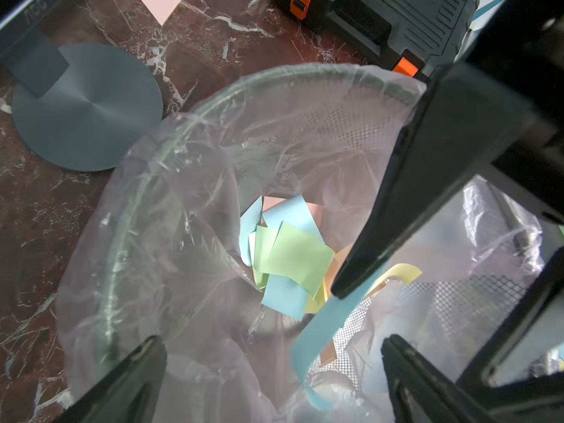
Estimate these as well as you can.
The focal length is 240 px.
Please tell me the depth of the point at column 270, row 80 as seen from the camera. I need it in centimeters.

About 12.5 cm from the camera.

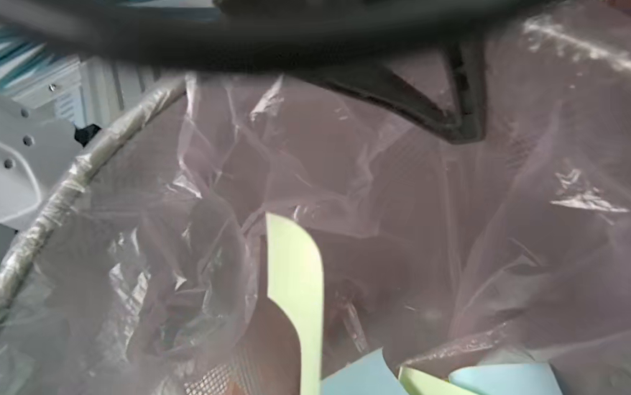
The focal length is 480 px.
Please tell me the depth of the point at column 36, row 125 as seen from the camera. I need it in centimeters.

About 30.9 cm from the camera.

